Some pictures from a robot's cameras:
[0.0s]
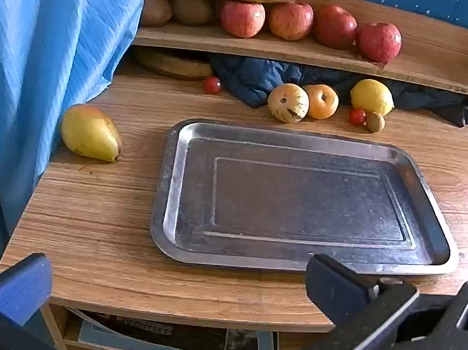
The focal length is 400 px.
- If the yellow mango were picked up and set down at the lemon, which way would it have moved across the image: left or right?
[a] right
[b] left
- a
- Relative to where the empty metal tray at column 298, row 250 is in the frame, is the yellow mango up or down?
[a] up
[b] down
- a
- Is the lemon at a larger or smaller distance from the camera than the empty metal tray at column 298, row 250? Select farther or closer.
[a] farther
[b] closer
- a
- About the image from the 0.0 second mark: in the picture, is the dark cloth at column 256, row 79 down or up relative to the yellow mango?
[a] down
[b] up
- b
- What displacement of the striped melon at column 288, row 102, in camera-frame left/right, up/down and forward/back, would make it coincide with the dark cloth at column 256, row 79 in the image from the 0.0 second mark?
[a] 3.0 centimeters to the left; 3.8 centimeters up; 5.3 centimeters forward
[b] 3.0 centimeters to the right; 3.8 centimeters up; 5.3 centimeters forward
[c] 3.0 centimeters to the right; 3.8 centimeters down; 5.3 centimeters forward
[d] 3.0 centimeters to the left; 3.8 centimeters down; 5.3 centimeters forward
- a
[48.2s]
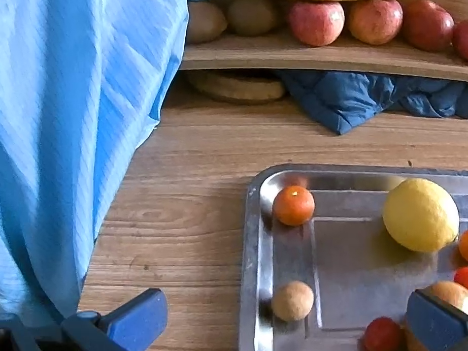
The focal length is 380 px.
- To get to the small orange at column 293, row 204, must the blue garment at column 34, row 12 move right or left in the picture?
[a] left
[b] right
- b
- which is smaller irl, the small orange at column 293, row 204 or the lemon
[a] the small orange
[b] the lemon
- a
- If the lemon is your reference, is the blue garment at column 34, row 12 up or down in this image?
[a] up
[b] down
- a
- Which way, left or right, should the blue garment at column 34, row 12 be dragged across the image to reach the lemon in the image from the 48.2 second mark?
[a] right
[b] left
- a
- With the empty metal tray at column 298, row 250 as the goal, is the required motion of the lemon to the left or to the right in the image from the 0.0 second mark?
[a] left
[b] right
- a
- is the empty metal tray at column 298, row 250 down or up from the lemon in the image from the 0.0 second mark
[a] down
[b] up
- a
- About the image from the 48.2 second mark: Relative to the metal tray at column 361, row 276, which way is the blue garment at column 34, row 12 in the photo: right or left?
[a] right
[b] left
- b
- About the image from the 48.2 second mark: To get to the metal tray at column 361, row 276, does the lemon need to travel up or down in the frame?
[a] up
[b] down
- b
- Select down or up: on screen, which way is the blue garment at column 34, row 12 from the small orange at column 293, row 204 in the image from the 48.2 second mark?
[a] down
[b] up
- b
